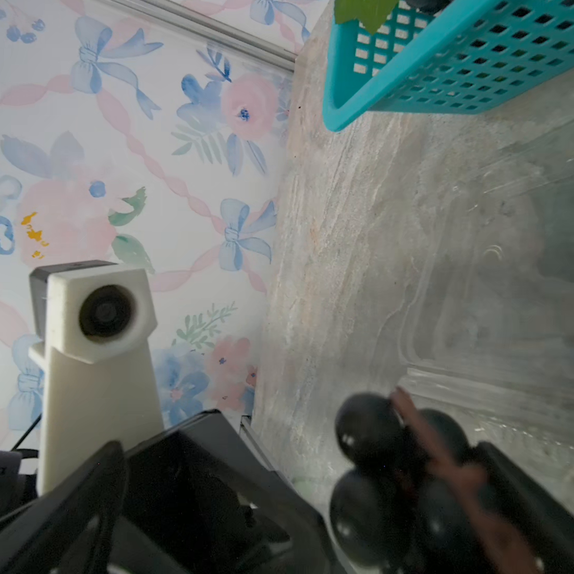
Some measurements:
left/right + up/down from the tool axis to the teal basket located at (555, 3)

Move 10.0cm right and 11.2cm up.

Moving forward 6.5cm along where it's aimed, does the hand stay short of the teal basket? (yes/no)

yes

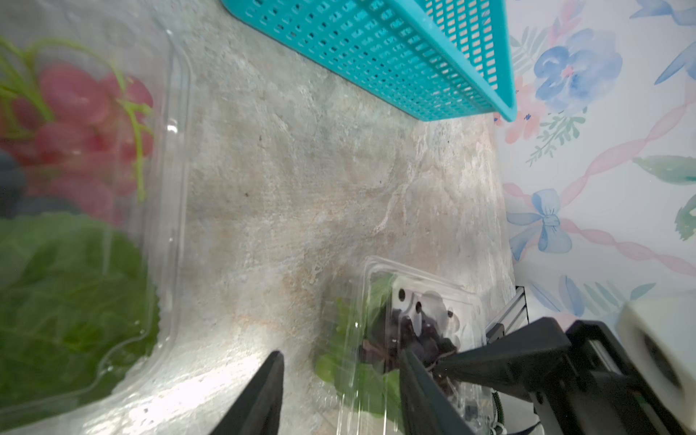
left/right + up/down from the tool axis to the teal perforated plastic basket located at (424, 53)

Move 6.3cm right and 11.2cm up.

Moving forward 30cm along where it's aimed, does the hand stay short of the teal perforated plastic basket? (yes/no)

no

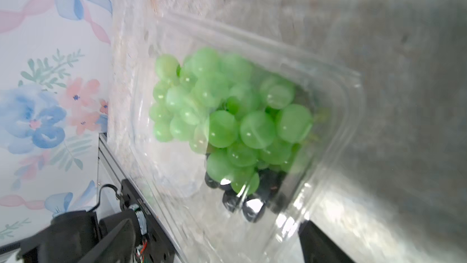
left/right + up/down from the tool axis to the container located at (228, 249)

Move 0.4cm right and 11.3cm down.

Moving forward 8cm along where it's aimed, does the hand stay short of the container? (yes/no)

no

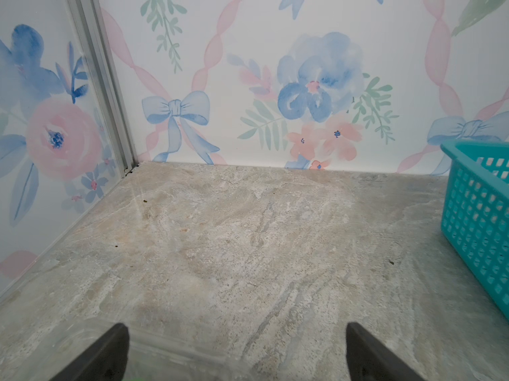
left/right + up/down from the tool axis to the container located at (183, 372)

Move 4.3cm left and 10.3cm down.

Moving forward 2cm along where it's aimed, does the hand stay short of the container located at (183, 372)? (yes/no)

yes

